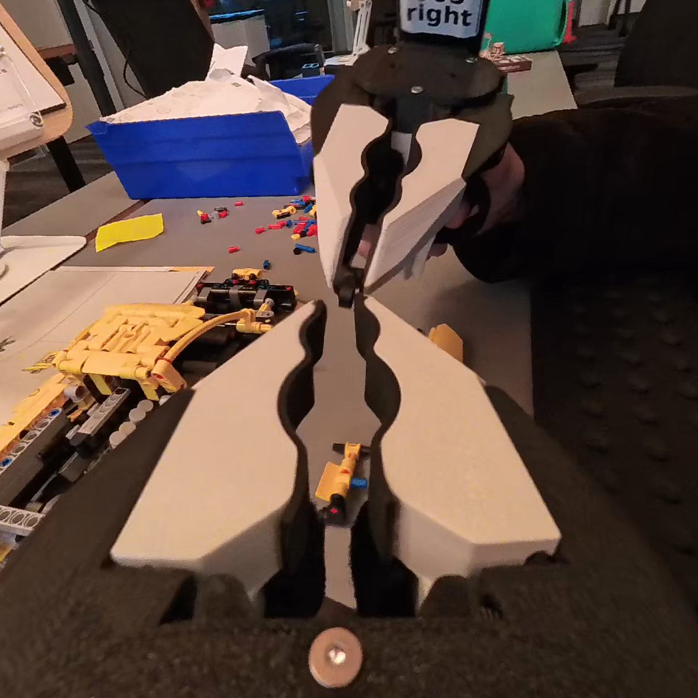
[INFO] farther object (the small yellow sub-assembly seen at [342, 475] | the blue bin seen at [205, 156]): The blue bin.
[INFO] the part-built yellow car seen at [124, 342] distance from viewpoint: 24 cm.
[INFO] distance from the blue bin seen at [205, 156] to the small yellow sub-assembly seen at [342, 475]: 49 cm.
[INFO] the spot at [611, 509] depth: 7 cm.
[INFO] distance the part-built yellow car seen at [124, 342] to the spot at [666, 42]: 135 cm.
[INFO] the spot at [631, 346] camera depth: 26 cm.
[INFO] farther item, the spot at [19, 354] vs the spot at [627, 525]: The spot at [19, 354].
